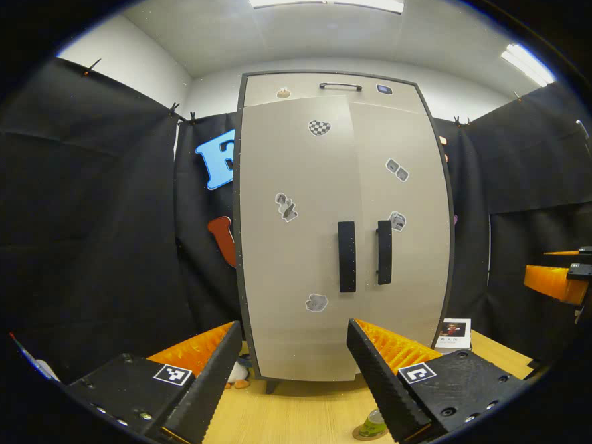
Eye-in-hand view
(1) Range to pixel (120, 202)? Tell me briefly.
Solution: 26.4 inches, roughly.
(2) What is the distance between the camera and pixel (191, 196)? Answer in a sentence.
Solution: It's roughly 41.8 inches from the lens.
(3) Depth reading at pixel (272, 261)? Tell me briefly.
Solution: 17.7 inches, roughly.
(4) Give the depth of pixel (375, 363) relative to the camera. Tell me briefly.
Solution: About 3.3 inches from the camera.
